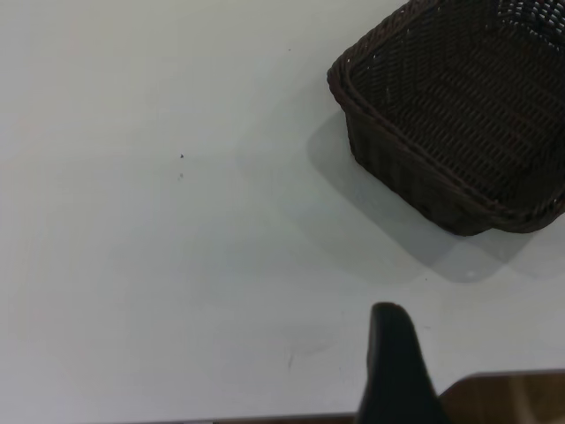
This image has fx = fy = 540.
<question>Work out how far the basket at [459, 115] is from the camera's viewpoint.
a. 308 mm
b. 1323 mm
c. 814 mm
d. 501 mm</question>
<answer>d.</answer>
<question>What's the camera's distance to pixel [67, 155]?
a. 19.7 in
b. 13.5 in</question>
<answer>a.</answer>
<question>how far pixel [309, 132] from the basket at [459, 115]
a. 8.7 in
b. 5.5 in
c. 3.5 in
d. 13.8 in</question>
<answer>b.</answer>
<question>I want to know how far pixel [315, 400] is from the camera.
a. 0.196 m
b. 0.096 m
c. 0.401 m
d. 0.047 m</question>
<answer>c.</answer>
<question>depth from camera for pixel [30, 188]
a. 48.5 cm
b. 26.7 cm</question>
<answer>a.</answer>
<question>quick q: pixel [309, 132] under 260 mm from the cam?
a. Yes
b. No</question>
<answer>b.</answer>
